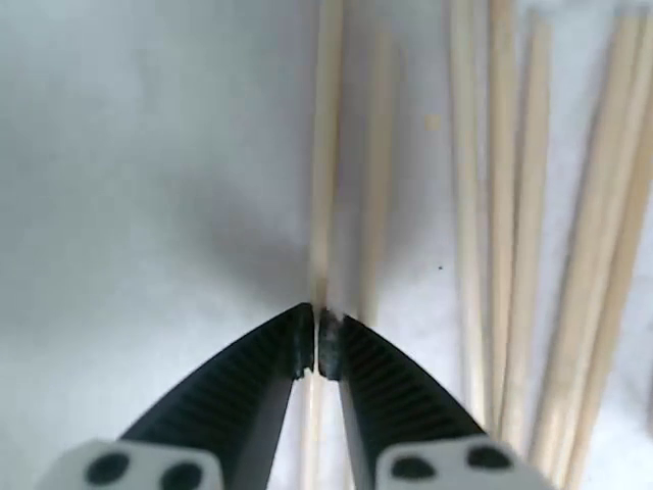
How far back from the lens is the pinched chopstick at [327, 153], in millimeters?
I'd estimate 127 mm.

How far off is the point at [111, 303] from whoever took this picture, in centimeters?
It's about 13.5 cm away.

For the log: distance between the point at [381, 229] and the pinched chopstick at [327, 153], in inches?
Roughly 1.1 in in a straight line.

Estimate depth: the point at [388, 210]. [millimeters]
Roughly 132 mm.

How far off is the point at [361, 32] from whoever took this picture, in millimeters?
About 119 mm.

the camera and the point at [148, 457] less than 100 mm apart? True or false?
True.

